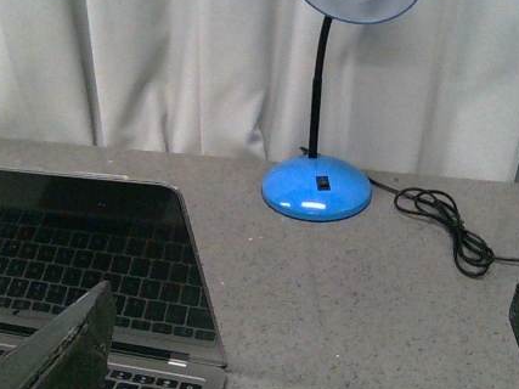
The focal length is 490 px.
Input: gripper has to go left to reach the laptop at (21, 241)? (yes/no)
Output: yes
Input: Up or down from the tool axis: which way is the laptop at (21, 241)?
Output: down
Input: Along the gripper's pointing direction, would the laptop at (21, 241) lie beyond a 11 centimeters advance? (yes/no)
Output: yes
